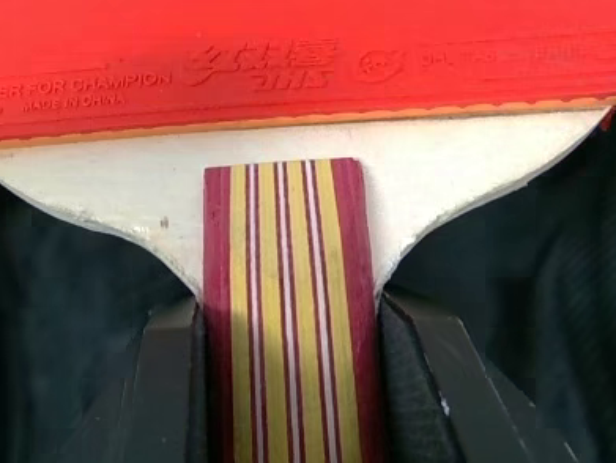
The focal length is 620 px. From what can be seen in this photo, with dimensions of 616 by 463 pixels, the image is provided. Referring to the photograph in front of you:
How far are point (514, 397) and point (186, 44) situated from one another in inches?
3.06

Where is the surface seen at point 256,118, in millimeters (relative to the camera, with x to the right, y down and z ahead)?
(-9, -19, 106)

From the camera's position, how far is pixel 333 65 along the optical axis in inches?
4.26

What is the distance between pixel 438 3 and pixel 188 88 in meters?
0.045

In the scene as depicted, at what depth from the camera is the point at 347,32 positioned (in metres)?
0.109

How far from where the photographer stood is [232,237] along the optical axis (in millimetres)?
90

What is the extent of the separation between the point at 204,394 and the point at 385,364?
24 mm

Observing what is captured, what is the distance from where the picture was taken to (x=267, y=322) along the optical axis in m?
0.081

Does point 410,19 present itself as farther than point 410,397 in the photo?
Yes

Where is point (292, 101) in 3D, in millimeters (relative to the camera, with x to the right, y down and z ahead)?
(-3, -22, 106)

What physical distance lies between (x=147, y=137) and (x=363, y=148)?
1.43 inches

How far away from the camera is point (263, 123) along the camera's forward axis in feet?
0.346

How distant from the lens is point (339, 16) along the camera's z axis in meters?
0.110

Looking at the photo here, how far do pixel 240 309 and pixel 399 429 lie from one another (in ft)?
0.082

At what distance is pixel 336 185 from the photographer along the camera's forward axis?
97 millimetres

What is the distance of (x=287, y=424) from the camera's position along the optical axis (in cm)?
7.7

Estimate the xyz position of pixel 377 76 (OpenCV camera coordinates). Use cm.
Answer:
(1.1, -2.6, 10.8)

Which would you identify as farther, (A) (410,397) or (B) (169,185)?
(B) (169,185)

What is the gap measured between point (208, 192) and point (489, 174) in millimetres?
45

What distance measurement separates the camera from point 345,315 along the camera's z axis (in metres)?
0.083

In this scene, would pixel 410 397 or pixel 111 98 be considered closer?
pixel 410 397
